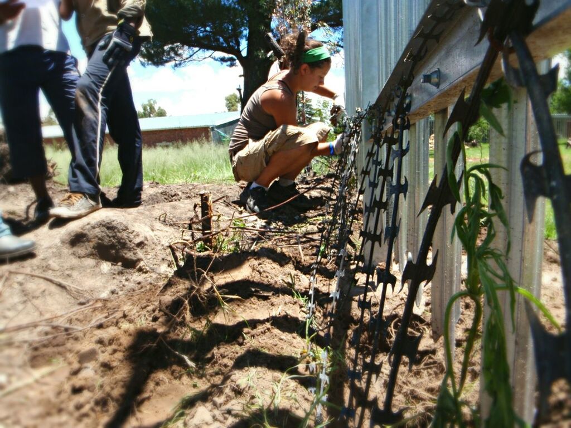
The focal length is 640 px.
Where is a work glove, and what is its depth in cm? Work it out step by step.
Position in the image: (119, 45)
Opposite edges: (110, 67), (128, 23)
Size in pixels = sqrt((128 - 110)^2 + (67 - 23)^2) = 48 px
Physical size: about 26.5 cm
Distance = focal length * physical size / size in pixels = 640 * 26.5 / 48 = 353.3 cm
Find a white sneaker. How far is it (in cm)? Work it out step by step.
Position in the image: (75, 207)
Opposite edges: (49, 212), (99, 201)
Size in pixels = sqrt((99 - 49)^2 + (212 - 201)^2) = 51 px
Physical size: about 27.1 cm
Distance = focal length * physical size / size in pixels = 640 * 27.1 / 51 = 340.1 cm
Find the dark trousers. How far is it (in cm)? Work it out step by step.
Position in the image: (91, 129)
Opposite edges: (102, 40), (118, 200)
Size in pixels = sqrt((118 - 102)^2 + (200 - 40)^2) = 161 px
Physical size: about 90.5 cm
Distance = focal length * physical size / size in pixels = 640 * 90.5 / 161 = 359.8 cm
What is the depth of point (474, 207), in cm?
206.5
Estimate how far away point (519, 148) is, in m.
2.22
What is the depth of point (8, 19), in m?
1.83
